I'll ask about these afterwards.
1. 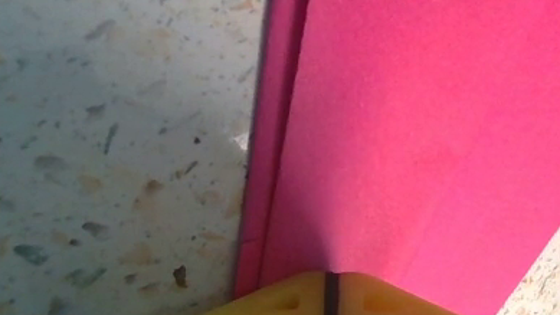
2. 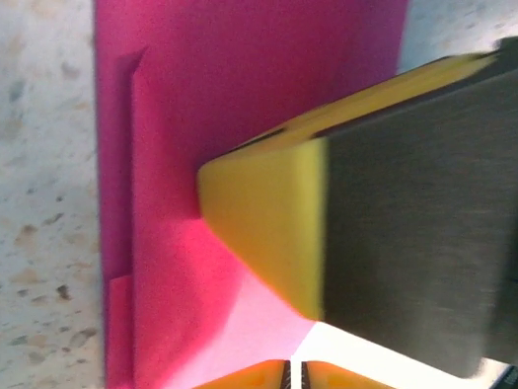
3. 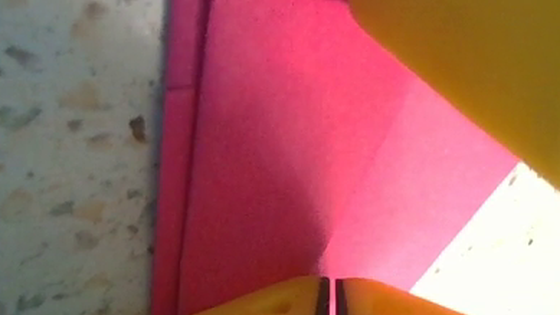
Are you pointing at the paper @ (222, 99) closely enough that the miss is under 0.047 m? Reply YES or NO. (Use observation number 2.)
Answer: NO
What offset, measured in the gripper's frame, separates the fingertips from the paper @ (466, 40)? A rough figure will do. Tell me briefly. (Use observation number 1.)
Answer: You'd move 0.02 m right, 0.04 m up and 0.02 m forward.
